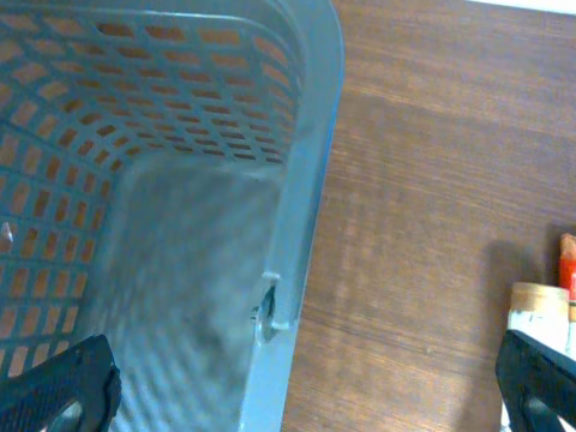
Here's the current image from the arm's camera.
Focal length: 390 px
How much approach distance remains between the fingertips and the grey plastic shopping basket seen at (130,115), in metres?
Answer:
0.291 m.
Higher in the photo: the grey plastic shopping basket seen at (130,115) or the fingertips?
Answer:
The grey plastic shopping basket seen at (130,115).
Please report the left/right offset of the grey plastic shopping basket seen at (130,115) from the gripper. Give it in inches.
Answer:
Left 6.5 in.
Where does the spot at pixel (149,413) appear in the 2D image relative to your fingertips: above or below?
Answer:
Below.
